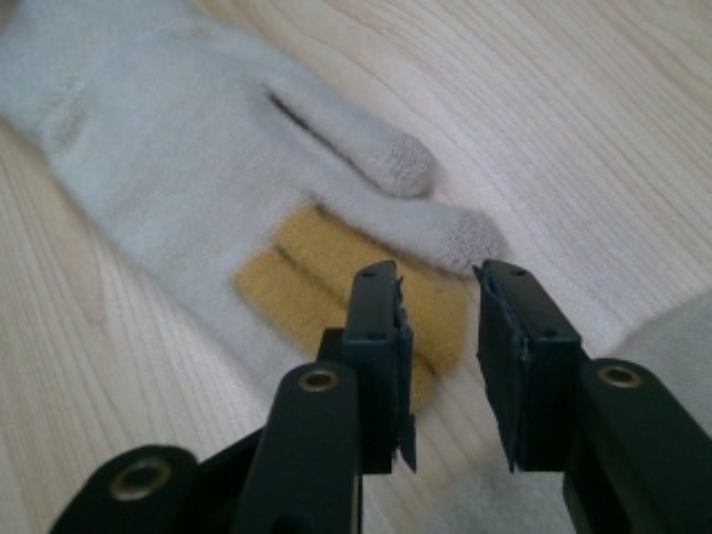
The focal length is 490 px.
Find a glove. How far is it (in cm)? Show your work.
Position in the image: (205, 147)
Edge pixels: (140, 268), (317, 78)
Apparent size = sqrt((317 - 140)^2 + (268 - 78)^2) = 260 px
True size: about 9.2 cm
Depth = focal length * true size / apparent size = 490 * 9.2 / 260 = 17.3 cm
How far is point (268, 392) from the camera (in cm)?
14.7
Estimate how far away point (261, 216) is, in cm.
16.0
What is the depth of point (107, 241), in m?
0.167
